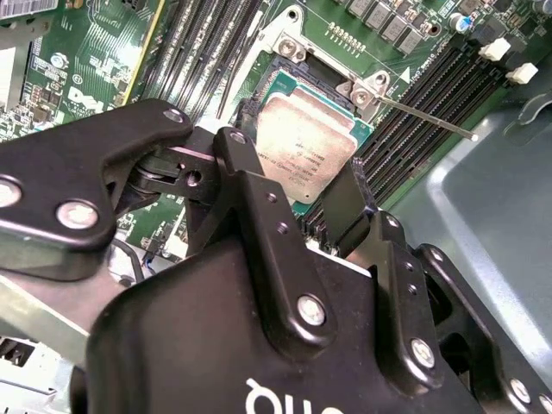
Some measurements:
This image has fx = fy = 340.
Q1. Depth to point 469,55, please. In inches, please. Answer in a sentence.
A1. Looking through the camera, point 469,55 is about 6.4 inches away.

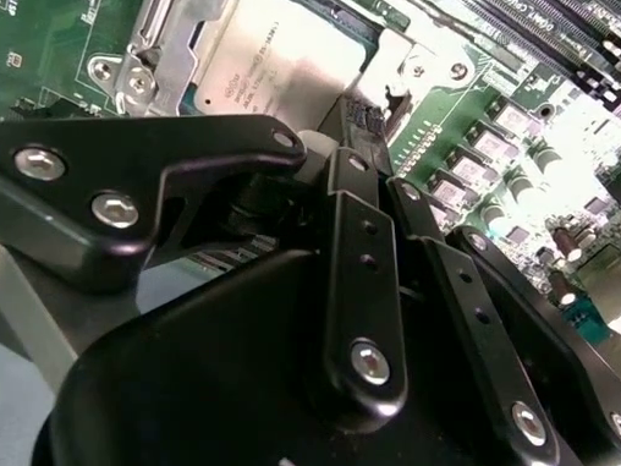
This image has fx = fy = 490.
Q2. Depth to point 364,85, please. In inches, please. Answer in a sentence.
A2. Looking through the camera, point 364,85 is about 5.6 inches away.

